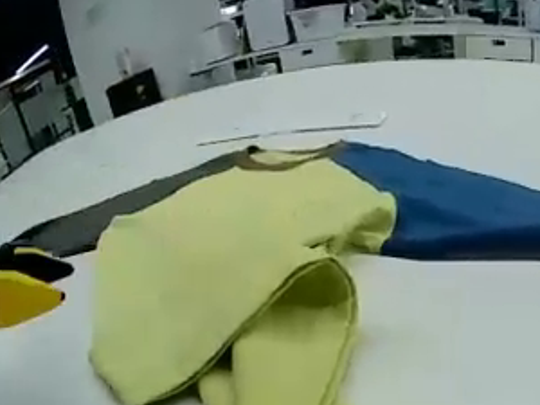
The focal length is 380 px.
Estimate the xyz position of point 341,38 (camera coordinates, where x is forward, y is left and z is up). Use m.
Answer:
(2.246, -0.387, 1.062)

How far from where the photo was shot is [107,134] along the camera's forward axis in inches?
43.93

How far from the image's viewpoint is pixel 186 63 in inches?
118.07

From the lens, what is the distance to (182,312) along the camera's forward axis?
0.240 metres

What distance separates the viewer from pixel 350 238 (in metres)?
0.257

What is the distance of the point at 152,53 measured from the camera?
278.3 cm

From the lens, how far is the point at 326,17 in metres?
2.261

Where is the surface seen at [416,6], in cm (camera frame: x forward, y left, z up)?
(489.5, -193.5, 307.9)

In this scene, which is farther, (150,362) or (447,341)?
(150,362)

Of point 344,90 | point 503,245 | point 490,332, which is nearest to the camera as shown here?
point 490,332

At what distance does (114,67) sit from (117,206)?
2.838 metres

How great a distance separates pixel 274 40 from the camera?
244.3 cm

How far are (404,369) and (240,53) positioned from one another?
2.766m

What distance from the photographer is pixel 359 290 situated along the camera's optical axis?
8.74 inches

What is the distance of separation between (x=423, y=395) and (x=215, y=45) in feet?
9.210

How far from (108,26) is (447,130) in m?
3.089

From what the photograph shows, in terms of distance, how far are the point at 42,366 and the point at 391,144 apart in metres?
0.410

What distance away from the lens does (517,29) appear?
6.690 feet

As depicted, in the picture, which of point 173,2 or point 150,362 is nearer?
point 150,362

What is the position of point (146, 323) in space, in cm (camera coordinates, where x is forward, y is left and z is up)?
(24.6, 8.9, -7.8)

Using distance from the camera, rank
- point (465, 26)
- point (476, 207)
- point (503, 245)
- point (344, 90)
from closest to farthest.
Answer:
1. point (503, 245)
2. point (476, 207)
3. point (344, 90)
4. point (465, 26)

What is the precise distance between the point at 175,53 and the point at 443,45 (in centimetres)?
332.3

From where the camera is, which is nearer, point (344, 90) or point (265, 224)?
point (265, 224)
